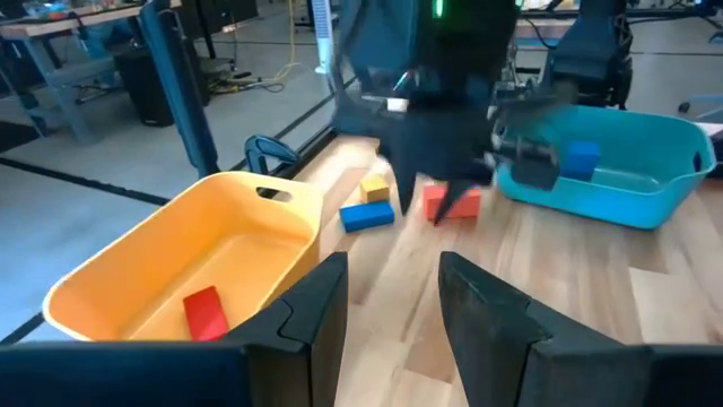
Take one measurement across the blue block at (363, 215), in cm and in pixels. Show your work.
Actual size ≈ 6.0 cm
Edges: (341, 221), (392, 209)
Size in pixels = √((392 − 341)² + (221 − 209)²) = 52 px
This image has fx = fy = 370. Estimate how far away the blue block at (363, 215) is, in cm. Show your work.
Depth = focal length × actual size ÷ size in pixels = 370 × 6.0 ÷ 52 = 42.7 cm
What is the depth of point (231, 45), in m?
4.817
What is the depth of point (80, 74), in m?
2.757
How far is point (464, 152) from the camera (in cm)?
22.8
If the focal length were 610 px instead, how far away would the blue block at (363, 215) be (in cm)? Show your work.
Depth = focal length × actual size ÷ size in pixels = 610 × 6.0 ÷ 52 = 70.4 cm
